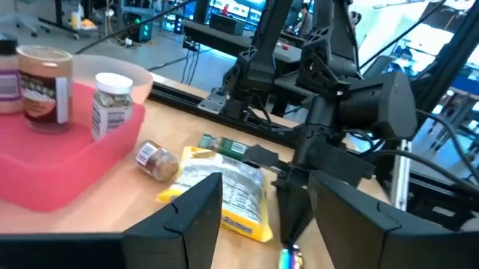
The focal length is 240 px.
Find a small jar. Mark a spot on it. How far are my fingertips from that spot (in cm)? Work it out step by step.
Where the fingertips would meet: pixel (263, 179), depth ≈ 11.0 cm
Small jar: pixel (112, 96), depth ≈ 32.2 cm
Forward = object depth - fingertip depth = 32.2 - 11.0 = 21.2 cm
Right of the fingertips ≈ -18.2 cm
Down from the fingertips ≈ -7.3 cm
Distance = √(forward² + right² + down²) = √(21.2² + (-18.2)² + (-7.3)²) = 28.9 cm
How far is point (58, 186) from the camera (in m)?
0.236
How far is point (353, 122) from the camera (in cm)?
28.2
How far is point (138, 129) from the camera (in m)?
0.369
